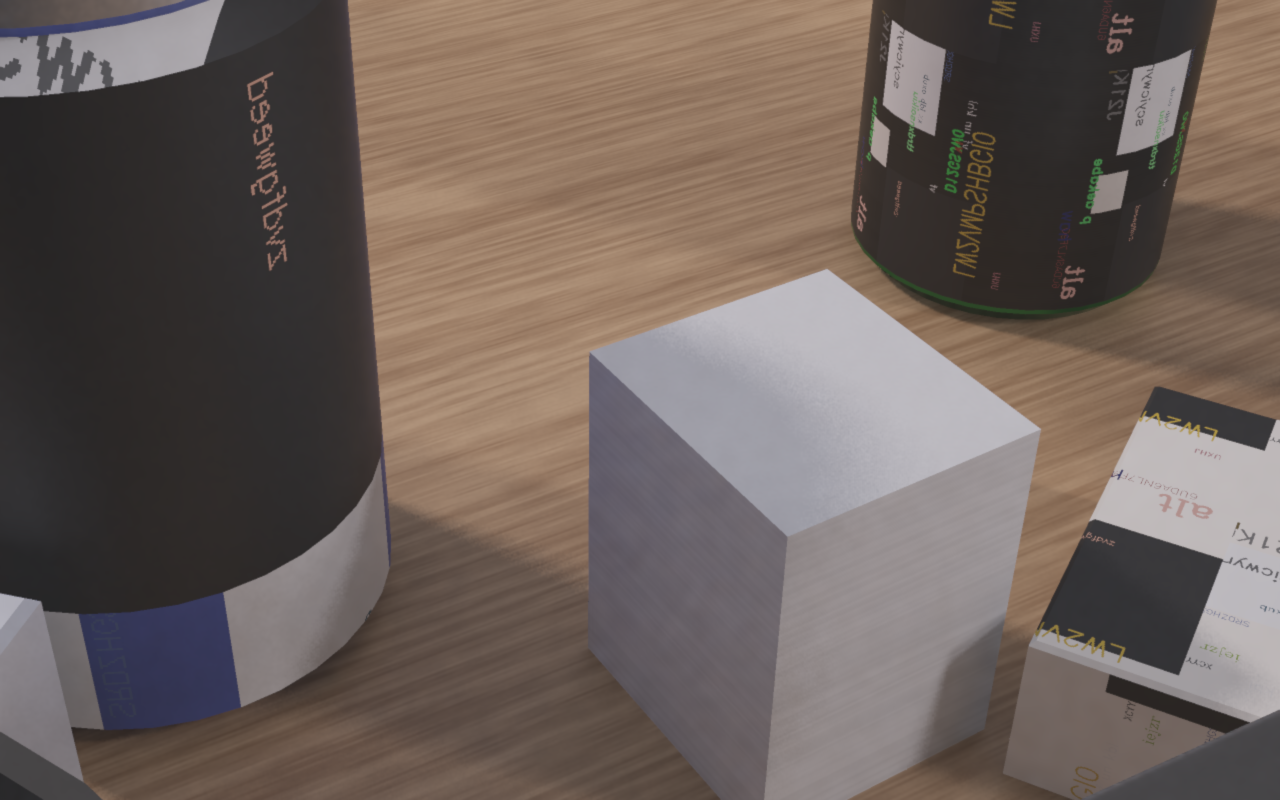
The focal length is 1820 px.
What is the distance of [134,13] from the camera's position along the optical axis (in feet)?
0.69

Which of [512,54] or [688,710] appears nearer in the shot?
[688,710]

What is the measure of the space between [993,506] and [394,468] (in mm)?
122

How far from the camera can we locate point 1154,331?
368mm

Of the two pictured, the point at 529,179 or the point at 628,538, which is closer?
the point at 628,538

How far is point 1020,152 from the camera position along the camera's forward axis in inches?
13.56

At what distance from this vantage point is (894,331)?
0.26 meters

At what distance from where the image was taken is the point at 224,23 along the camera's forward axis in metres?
0.22

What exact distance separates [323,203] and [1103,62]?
0.527 ft

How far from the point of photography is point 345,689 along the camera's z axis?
28.3cm

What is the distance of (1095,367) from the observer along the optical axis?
0.36m

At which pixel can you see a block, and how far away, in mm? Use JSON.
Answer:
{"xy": [801, 539], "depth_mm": 228}

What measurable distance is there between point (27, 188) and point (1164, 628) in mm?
163

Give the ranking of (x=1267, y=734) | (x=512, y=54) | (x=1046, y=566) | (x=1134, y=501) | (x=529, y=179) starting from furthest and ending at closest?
(x=512, y=54) → (x=529, y=179) → (x=1046, y=566) → (x=1134, y=501) → (x=1267, y=734)

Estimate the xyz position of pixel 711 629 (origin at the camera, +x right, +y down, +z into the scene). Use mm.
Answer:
(10, 32, 252)

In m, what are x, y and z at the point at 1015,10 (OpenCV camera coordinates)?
(0.068, -0.070, 0.329)

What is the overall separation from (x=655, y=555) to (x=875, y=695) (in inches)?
1.45

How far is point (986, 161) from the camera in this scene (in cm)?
34.8
